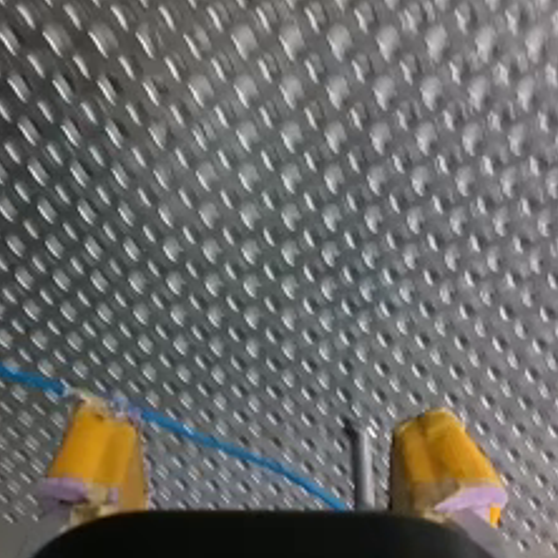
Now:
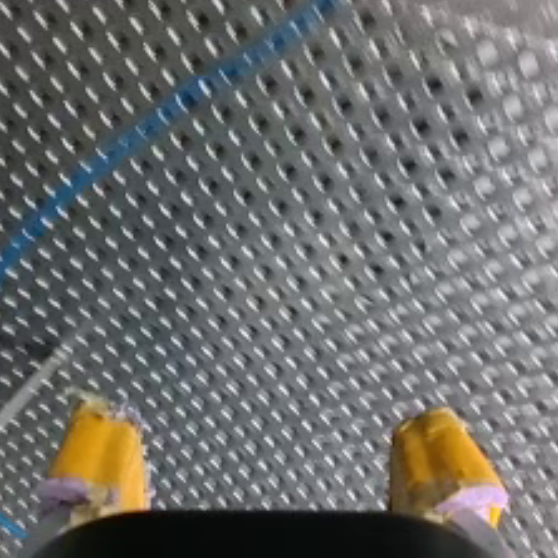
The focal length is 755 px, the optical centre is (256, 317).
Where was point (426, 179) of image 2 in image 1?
out of view
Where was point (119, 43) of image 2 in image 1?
out of view
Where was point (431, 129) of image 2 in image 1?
out of view
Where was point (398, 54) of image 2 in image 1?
out of view
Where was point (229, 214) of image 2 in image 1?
out of view
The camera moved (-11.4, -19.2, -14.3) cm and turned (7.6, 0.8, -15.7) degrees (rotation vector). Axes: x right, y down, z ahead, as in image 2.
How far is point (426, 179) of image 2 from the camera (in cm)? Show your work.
In image 1: out of view, so can't triangulate
Depth ≈ 39.2 cm
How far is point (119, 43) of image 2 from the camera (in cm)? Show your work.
In image 1: out of view, so can't triangulate
Depth ≈ 39.4 cm
